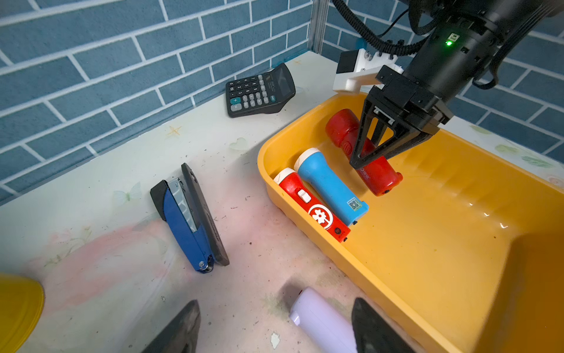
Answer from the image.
Is the lilac flashlight at pixel (320,321) on the gripper's line, within 48 mm? (yes/no)

No

Left/right offset of the all-red flashlight at pixel (378,177) with respect to the end effector? Answer in millimetres.

136 to the right

In gripper terms, how much left/right and up/down until the tool tip points at the black calculator at pixel (259,91)? Answer in millimetres.

34 to the left; 71 up

what's the side-to-side gap from the fingers to the dark blue stapler at pixel (189,220)
Answer in millimetres.

111 to the left

Approach-axis distance from fingertips to the all-red flashlight at pixel (378,177), please. Answer in millimetres. Leave out the unit.

176

In gripper-forward terms, how far away is the black calculator at pixel (259,91) from the tips? Answer in millimetres. Leave out the unit.

393

Given the gripper's current pointing direction, how far ahead of the fingertips is the dark blue stapler at pixel (189,220)? Answer in millimetres. Leave out the unit.

147

